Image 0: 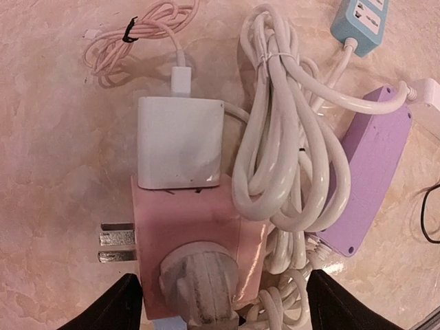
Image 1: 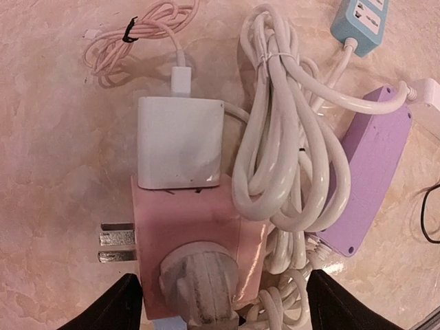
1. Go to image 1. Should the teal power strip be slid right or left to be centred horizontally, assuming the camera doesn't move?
left
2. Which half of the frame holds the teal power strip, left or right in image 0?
right
